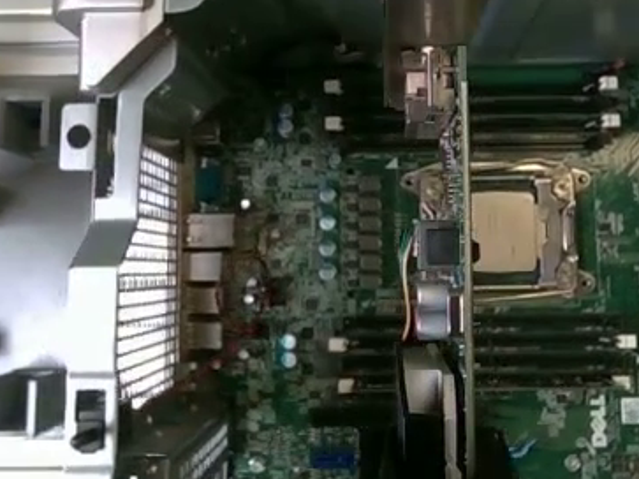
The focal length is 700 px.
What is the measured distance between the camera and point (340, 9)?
0.283 metres

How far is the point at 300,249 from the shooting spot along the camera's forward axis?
0.380 metres

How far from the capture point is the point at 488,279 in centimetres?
36.6

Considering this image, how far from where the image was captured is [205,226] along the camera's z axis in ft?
1.163

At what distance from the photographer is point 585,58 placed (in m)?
0.358

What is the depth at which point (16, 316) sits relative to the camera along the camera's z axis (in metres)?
0.409

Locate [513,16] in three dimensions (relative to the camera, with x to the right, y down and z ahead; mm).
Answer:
(85, -97, 291)

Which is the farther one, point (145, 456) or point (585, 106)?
point (585, 106)

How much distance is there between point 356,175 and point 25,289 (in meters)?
0.200

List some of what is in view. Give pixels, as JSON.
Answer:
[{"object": "thin graphics card", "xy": [433, 58]}]

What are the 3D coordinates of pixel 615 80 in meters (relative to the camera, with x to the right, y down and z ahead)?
(0.157, -0.084, 0.352)

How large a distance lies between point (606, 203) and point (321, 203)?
15.5cm

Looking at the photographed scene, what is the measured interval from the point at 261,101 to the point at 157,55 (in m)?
0.138

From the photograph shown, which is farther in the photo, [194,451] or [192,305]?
[192,305]

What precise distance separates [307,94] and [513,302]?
0.523 ft

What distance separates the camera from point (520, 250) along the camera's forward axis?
362 mm

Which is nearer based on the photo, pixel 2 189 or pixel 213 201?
pixel 213 201

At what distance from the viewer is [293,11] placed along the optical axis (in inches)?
11.17
